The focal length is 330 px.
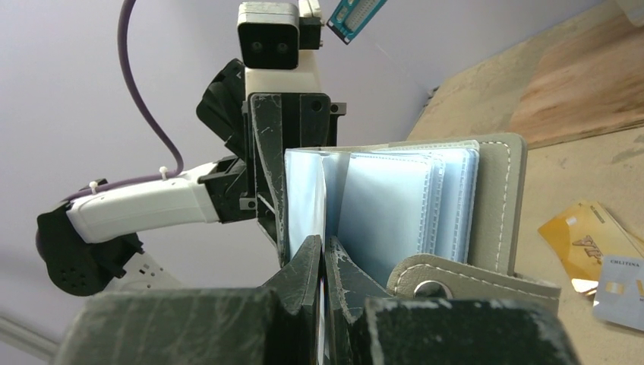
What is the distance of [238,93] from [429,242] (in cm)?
25.8

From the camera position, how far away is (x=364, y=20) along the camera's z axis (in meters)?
0.42

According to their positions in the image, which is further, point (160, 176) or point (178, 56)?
point (178, 56)

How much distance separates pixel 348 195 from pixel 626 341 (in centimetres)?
26.6

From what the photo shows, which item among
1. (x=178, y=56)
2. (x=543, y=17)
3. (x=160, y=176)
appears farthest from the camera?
(x=178, y=56)

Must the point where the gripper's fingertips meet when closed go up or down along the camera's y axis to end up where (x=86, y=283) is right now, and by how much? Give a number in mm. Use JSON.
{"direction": "down", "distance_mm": 90}

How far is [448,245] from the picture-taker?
10.6cm

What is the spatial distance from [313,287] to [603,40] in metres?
0.57

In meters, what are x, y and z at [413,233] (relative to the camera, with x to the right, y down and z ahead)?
(0.029, 0.016, 0.114)

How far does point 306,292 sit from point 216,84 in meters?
0.28

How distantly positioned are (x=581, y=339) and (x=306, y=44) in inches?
12.69

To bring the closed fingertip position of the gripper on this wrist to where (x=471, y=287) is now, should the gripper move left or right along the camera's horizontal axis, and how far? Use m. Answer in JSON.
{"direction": "right", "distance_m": 0.039}

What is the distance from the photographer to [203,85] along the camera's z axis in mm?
771

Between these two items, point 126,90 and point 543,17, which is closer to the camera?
point 543,17

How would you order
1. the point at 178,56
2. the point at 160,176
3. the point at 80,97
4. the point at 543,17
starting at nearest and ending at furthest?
the point at 160,176 → the point at 543,17 → the point at 80,97 → the point at 178,56

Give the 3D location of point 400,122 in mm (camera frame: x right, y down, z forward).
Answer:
(211, -190, 964)

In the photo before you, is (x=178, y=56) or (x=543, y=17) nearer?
(x=543, y=17)

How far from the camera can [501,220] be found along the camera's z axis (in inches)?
3.79

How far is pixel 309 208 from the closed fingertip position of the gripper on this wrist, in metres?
0.02

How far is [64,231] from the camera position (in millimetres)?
369

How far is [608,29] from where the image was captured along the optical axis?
1.488 ft

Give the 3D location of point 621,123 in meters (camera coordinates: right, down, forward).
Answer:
(0.314, -0.068, 0.348)

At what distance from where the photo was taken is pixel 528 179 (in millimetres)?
424

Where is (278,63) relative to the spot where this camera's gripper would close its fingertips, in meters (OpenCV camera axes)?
(-0.035, -0.118, 0.097)

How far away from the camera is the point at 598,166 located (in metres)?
0.35

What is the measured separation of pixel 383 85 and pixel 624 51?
0.59 m

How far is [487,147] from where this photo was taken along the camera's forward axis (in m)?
0.10
